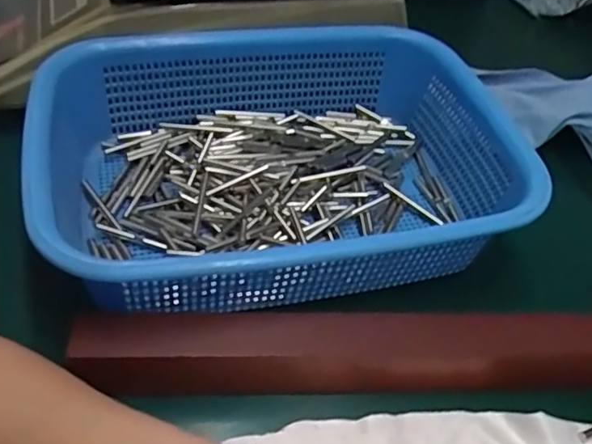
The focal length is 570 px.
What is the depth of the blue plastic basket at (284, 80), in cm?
36.2
